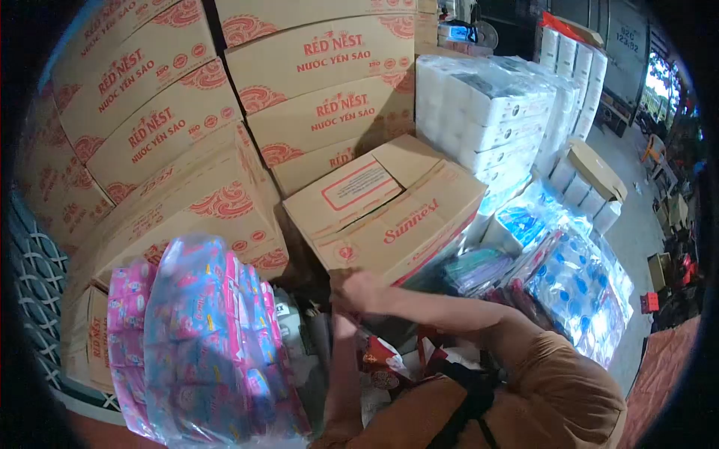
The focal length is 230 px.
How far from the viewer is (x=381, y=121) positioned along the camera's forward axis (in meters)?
0.773

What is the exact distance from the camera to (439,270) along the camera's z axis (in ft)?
2.510

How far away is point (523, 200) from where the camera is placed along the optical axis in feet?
2.549

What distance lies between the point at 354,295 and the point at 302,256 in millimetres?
478

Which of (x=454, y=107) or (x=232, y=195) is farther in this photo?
(x=454, y=107)

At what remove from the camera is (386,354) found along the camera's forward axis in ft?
1.699

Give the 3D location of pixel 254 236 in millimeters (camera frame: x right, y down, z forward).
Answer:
(-265, 34, 519)

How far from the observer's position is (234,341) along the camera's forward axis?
11.26 inches

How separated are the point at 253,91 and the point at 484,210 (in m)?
0.889

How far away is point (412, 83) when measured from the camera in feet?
2.296

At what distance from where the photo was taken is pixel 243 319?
0.364m

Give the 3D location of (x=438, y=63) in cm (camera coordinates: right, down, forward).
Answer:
(25.0, -52.7, 60.0)

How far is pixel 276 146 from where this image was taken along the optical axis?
69.1 cm

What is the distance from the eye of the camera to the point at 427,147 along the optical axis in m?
0.697

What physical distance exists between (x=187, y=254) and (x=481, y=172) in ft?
2.652

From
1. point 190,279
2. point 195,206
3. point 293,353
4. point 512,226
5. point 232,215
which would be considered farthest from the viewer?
point 512,226

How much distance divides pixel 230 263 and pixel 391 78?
28.43 inches

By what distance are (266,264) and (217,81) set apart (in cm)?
52.7

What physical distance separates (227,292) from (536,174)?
1.277 metres

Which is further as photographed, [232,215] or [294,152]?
[294,152]

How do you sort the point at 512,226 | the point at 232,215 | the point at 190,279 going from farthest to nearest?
the point at 512,226, the point at 232,215, the point at 190,279

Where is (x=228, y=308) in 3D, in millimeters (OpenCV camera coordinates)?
(-228, 145, 322)

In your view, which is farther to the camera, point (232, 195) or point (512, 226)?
point (512, 226)
